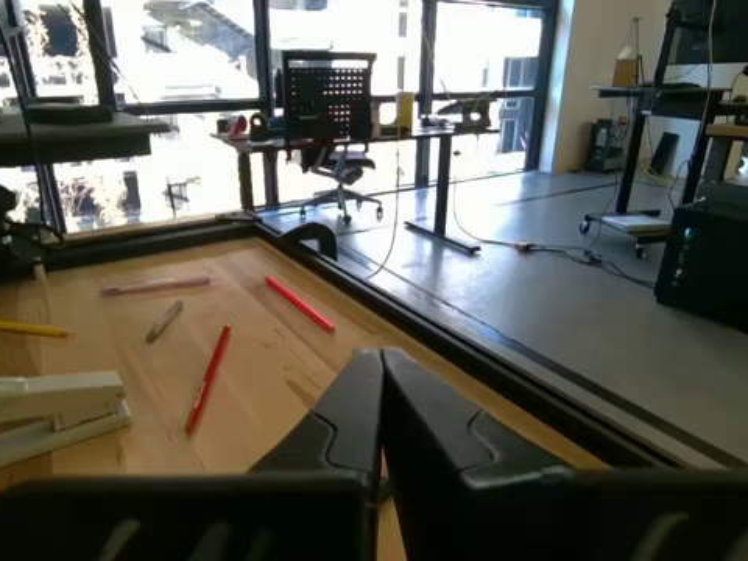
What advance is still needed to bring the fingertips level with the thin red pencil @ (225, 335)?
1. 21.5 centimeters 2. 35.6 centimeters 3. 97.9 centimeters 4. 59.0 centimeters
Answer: 2
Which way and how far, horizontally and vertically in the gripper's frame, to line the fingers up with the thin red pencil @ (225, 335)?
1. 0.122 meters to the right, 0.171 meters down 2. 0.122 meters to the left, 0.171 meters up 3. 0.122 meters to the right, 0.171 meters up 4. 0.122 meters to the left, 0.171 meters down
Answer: 4
